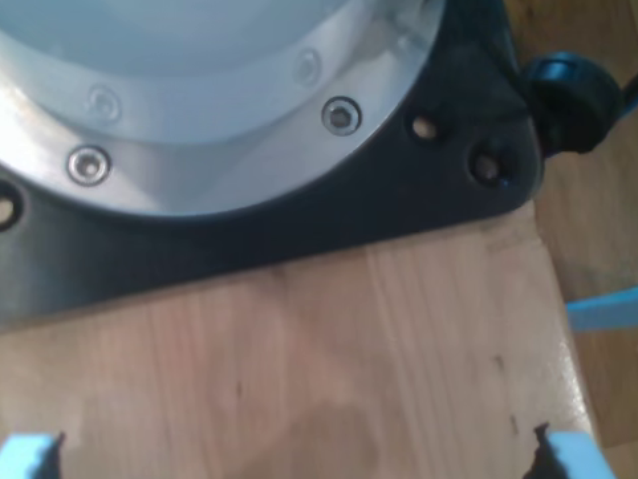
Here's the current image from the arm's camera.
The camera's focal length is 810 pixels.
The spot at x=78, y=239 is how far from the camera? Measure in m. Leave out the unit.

0.176

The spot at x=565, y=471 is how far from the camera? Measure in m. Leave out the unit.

0.115

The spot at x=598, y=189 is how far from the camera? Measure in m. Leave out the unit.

1.005

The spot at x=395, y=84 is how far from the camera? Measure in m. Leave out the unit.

0.169

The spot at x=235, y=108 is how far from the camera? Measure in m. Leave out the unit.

0.119

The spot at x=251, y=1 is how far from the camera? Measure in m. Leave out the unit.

0.086

